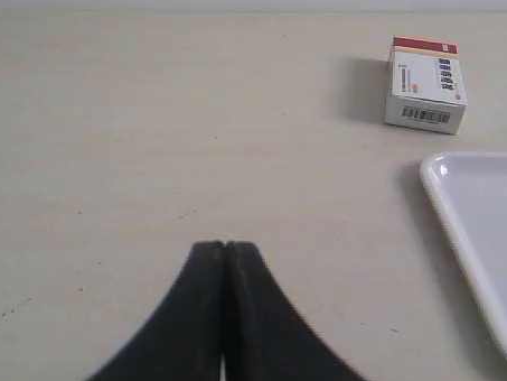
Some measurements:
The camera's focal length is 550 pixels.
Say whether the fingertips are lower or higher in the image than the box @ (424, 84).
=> In the image, the fingertips appear lower than the box @ (424, 84).
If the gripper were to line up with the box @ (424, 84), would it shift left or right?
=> Aligning the TCP with the box @ (424, 84) requires a shift to the right.
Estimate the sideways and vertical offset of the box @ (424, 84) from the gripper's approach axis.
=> The sideways and vertical offset from the gripper's axis to the box @ (424, 84) is 6.6 inches right and 2.1 inches down.
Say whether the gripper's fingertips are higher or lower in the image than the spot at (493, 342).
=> The gripper's fingertips are higher in the image.
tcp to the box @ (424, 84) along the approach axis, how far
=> The along-axis distance from the fingertips to the box @ (424, 84) works out to 14.0 inches.
